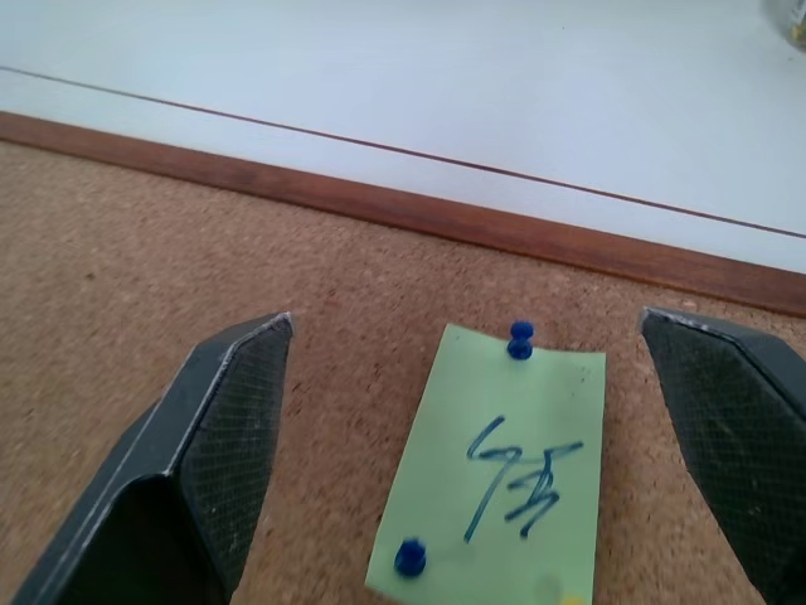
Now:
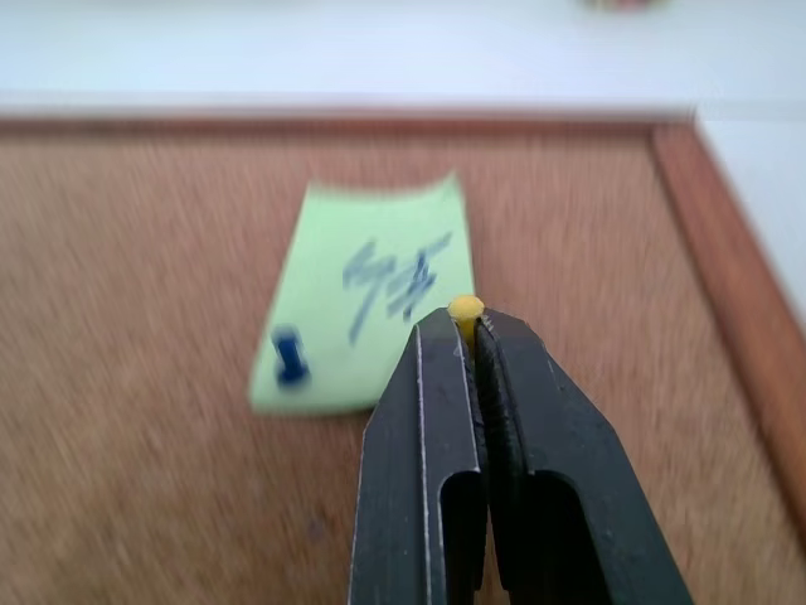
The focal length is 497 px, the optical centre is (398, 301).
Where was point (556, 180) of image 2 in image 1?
hidden
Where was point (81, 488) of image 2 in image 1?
out of view
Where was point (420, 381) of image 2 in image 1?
out of view
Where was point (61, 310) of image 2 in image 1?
hidden
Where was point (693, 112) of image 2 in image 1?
out of view
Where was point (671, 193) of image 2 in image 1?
out of view
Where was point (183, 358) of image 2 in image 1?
[311, 508]
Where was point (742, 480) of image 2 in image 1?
out of view
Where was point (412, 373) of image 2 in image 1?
on the gripper
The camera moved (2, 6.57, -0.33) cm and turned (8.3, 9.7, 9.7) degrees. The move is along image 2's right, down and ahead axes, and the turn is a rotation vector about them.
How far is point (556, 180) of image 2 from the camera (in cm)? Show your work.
Match in image 1: hidden, so can't triangulate
Estimated depth ~ 16.8 cm
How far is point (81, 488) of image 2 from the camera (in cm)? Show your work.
Match in image 1: out of view, so can't triangulate
Estimated depth ~ 10.1 cm
